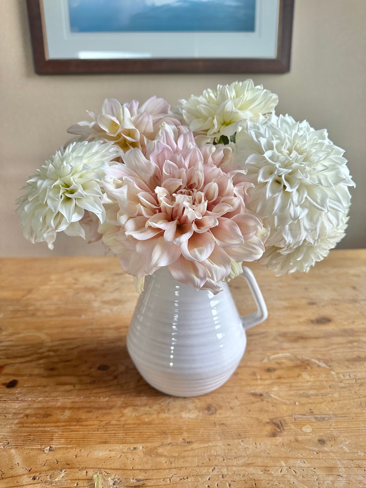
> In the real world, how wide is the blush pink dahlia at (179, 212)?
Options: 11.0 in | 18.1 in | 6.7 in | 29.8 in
6.7 in
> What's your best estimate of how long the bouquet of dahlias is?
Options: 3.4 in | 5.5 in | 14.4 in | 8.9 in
14.4 in
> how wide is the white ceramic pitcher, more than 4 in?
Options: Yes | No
Yes
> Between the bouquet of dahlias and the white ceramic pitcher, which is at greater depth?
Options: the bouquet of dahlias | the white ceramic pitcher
the white ceramic pitcher
